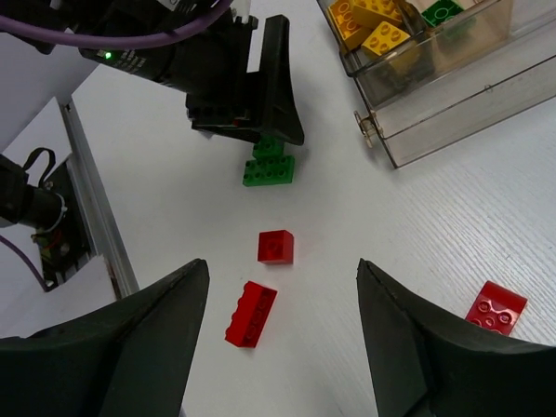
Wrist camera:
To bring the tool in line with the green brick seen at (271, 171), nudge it left.
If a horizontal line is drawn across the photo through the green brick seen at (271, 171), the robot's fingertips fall below it.
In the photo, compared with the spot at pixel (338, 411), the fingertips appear higher.
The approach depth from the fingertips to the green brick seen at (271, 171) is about 23.8 centimetres.
